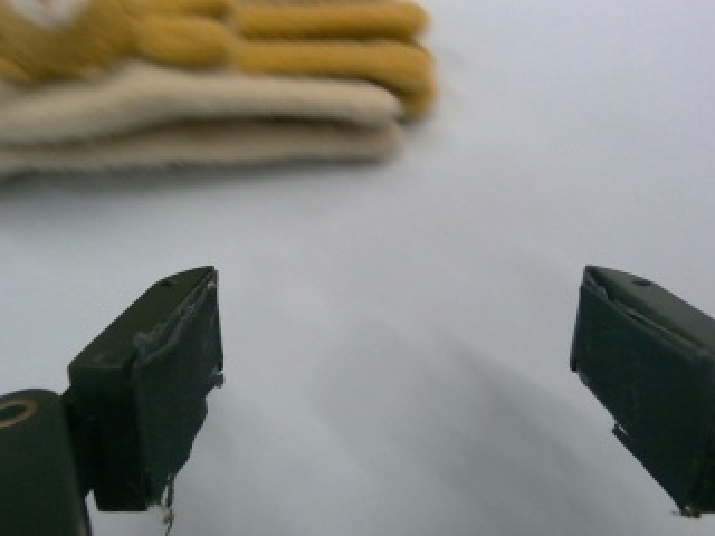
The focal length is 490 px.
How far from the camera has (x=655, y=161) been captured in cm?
16.5

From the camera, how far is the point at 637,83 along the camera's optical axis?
18.6cm

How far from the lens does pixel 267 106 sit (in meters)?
0.157

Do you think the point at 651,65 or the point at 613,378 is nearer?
the point at 613,378

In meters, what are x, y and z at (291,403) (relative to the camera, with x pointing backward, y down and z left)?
(-0.129, 0.036, 0.018)

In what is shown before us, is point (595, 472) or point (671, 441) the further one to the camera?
point (595, 472)

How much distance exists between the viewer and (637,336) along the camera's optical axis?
78 millimetres

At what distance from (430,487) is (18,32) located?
17.1 cm

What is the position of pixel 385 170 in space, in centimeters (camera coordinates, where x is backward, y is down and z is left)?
(-16.9, -3.4, -1.0)

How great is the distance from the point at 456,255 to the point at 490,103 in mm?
72

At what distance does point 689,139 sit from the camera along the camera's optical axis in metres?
0.170

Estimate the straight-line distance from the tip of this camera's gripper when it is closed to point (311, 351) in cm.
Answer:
3.6

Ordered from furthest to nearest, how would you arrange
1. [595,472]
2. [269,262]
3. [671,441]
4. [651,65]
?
[651,65], [269,262], [595,472], [671,441]

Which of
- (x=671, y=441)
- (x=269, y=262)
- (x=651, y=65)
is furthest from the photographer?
(x=651, y=65)

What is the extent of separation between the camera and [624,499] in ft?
0.370

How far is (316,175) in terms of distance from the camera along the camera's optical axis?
170 millimetres

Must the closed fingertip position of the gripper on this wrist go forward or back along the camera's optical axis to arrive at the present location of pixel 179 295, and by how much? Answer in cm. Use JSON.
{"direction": "back", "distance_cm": 2.9}

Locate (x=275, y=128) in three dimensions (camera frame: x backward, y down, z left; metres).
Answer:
(-0.167, -0.048, 0.028)

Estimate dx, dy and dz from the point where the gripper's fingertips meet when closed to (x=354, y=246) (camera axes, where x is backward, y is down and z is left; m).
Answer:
(-0.041, -0.013, 0.010)

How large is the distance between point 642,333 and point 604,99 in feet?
0.452

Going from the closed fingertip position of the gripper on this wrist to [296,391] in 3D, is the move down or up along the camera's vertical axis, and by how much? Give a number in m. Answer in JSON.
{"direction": "down", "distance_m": 0.027}

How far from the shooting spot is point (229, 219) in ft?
0.530

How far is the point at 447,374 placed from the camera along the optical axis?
0.130 metres

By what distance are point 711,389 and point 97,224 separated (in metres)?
0.171

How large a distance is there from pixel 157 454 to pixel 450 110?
15.7 centimetres

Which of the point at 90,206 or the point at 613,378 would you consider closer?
the point at 613,378

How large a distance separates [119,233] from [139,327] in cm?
10.2
